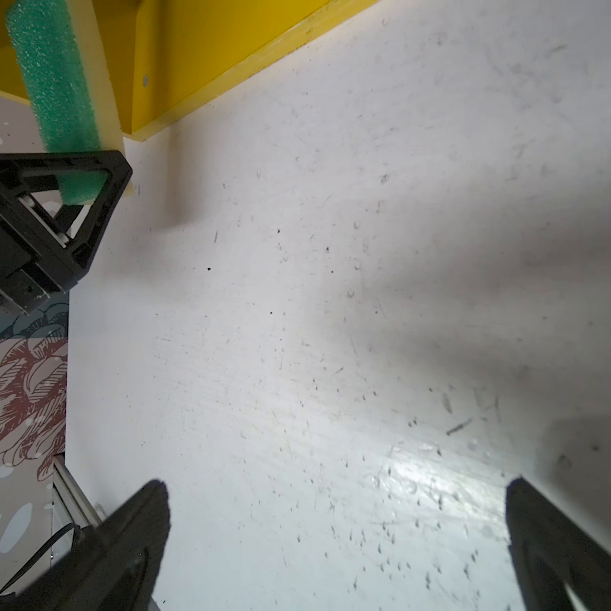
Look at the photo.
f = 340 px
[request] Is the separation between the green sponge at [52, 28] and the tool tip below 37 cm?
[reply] Yes
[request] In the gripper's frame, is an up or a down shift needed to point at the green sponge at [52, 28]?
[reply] Up
